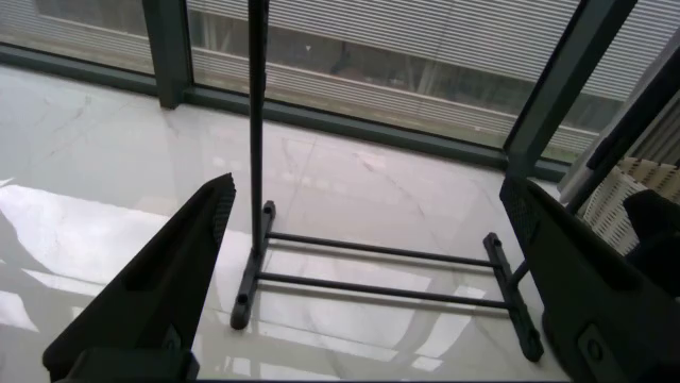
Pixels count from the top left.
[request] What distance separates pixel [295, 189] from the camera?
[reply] Its depth is about 1168 millimeters.
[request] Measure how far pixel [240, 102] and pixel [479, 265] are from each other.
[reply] 1101 millimeters or so.
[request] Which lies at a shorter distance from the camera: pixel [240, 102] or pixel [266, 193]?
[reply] That's pixel [266, 193].
